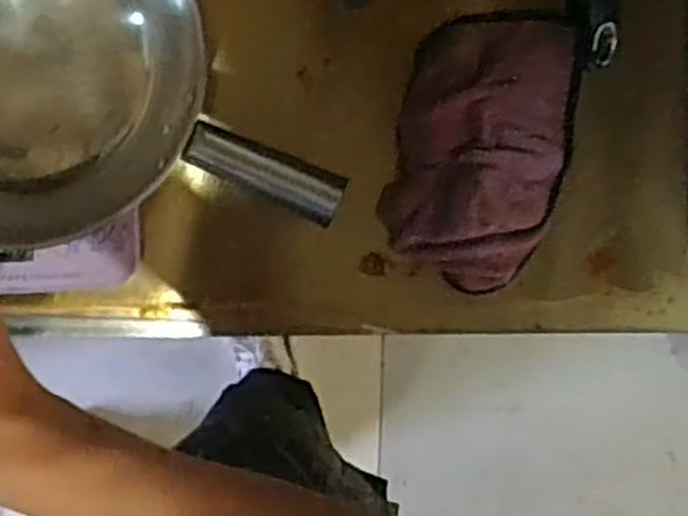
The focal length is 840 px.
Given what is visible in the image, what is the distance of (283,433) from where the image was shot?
638 millimetres

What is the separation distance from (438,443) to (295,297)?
91.9 cm

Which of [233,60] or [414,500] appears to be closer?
[233,60]

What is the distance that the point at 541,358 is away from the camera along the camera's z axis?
1.438 m

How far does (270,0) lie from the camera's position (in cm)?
64.1

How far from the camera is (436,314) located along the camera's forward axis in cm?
60.9

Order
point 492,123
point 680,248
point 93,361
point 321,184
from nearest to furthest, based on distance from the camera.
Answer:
1. point 321,184
2. point 492,123
3. point 680,248
4. point 93,361

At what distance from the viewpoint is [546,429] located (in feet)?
4.829

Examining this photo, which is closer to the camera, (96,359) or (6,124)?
(6,124)

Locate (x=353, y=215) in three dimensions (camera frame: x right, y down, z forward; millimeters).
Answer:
(6, -30, 600)

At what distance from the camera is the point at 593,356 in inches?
57.42

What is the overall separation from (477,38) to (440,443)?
992 mm

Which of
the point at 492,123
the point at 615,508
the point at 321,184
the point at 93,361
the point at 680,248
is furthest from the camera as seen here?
the point at 615,508

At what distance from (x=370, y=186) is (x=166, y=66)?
0.568 feet

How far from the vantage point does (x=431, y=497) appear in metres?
1.454

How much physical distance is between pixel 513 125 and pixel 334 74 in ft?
0.441

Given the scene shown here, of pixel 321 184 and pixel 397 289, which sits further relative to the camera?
pixel 397 289

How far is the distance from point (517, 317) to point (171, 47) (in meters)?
0.305

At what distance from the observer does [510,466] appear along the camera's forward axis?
57.91 inches

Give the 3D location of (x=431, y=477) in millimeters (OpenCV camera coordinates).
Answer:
(147, 370, 1452)

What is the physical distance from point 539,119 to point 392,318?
0.173 meters

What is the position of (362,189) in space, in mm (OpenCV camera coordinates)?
(13, -49, 600)

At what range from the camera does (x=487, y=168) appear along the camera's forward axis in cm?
57.1
